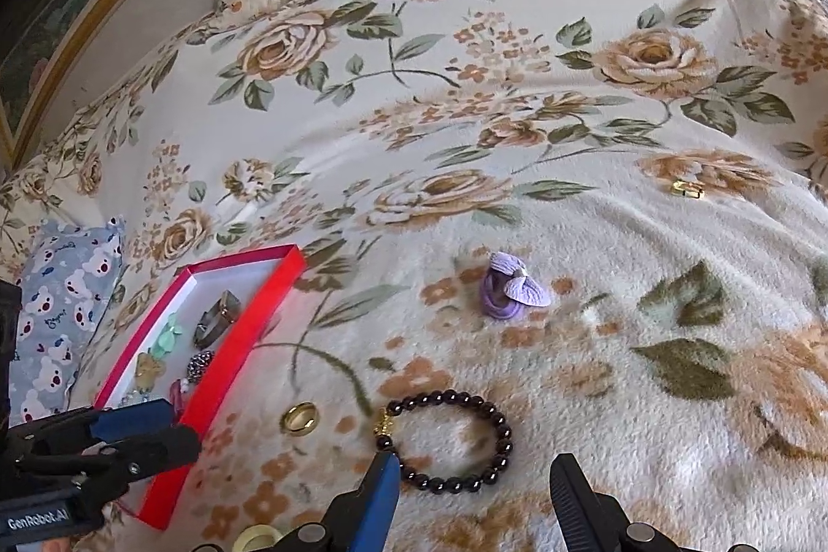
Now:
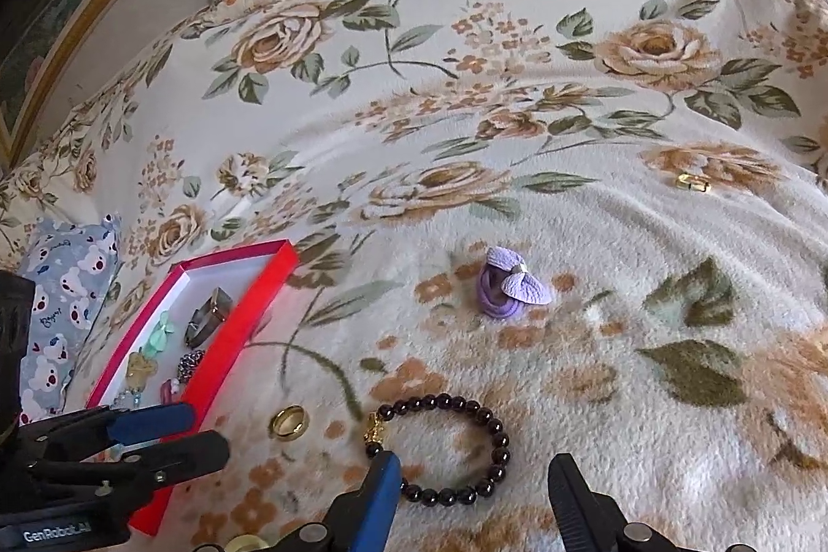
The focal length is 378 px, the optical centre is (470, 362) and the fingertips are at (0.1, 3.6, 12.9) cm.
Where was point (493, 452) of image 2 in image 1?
[496, 443]
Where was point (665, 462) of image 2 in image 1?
[658, 450]
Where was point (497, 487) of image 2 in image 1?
[501, 475]
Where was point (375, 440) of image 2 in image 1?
[385, 433]
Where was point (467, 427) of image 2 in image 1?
[472, 421]
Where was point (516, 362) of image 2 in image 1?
[518, 360]
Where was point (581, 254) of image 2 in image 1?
[579, 259]
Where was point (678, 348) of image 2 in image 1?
[670, 346]
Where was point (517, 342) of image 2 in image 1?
[518, 342]
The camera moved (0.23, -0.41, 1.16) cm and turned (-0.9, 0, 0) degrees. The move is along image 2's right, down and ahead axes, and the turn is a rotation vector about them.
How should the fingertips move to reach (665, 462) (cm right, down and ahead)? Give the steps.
In image 1: (658, 450)
Lens distortion: too large to triangulate
Depth ≈ 12.7 cm
Right of the camera ≈ 7.5 cm
Down from the camera ≈ 3.8 cm
From the fingertips = (right, down, depth) − fingertips = (7.5, 3.8, 12.7) − (0.1, 3.6, 12.9) = (7.4, 0.2, -0.2) cm
Is that point where the fingertips would close? no
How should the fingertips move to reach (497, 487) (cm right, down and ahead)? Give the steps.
In image 1: (501, 475)
Lens distortion: too large to triangulate
Depth ≈ 14.1 cm
Right of the camera ≈ 1.1 cm
Down from the camera ≈ 4.8 cm
From the fingertips = (right, down, depth) − fingertips = (1.1, 4.8, 14.1) − (0.1, 3.6, 12.9) = (1.0, 1.2, 1.2) cm
Is that point where the fingertips would close? maybe
